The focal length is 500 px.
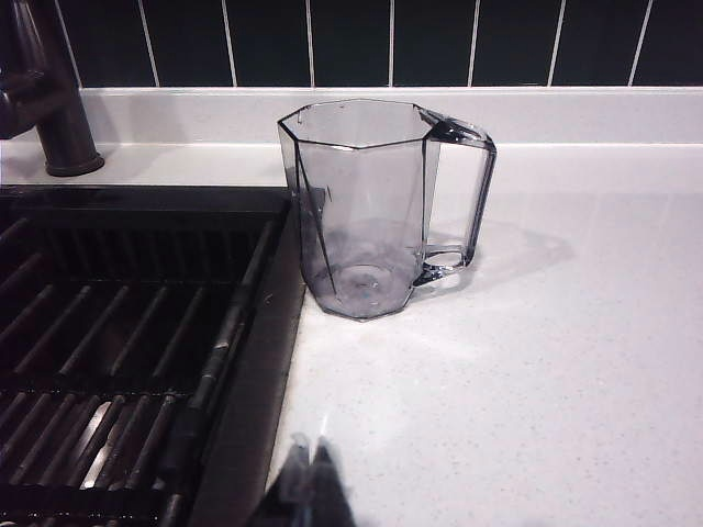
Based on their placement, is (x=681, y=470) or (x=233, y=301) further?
(x=233, y=301)

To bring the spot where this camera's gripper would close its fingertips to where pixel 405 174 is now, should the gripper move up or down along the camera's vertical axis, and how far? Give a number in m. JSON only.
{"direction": "up", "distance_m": 0.078}

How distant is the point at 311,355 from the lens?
0.825 ft

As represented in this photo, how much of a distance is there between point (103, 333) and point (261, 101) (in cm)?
26.2

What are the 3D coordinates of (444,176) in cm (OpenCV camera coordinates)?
(7.8, -7.8, 45.3)

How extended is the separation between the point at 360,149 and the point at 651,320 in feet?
0.61

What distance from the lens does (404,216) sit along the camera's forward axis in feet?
0.80

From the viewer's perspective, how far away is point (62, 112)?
424 mm

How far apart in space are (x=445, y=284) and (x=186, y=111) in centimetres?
34.4

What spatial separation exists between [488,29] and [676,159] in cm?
21.9

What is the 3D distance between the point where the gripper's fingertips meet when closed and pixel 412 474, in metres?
0.11

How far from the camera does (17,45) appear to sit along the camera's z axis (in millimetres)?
398

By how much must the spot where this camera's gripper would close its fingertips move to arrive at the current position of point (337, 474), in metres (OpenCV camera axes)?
(0.001, 0.045, 0.098)

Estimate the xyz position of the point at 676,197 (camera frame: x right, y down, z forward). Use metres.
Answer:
(0.259, -0.053, 0.408)

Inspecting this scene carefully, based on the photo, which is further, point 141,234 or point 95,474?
point 141,234

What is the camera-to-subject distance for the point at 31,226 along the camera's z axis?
390 millimetres

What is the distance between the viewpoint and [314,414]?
219 millimetres

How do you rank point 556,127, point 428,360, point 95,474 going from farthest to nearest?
point 556,127
point 95,474
point 428,360

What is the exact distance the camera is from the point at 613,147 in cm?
50.8

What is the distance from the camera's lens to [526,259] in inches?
12.91

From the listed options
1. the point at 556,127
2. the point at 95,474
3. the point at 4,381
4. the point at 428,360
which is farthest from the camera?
the point at 556,127

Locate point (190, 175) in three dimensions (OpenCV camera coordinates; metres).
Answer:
(-0.152, -0.079, 0.456)

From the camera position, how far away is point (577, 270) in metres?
0.32

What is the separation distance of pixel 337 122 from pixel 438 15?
0.848ft

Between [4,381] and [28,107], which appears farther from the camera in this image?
[28,107]

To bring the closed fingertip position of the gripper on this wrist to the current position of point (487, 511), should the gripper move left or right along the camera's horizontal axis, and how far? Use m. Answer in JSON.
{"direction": "right", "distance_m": 0.055}

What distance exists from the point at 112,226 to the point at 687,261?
409 millimetres
